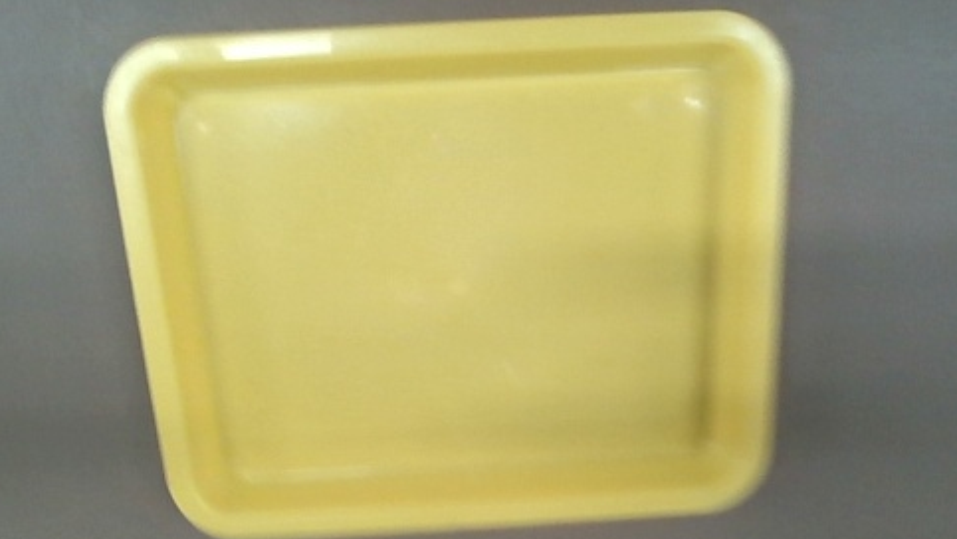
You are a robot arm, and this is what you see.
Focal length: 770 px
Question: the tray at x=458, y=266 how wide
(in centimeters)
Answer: 33.9

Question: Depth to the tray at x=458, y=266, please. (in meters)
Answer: 0.423

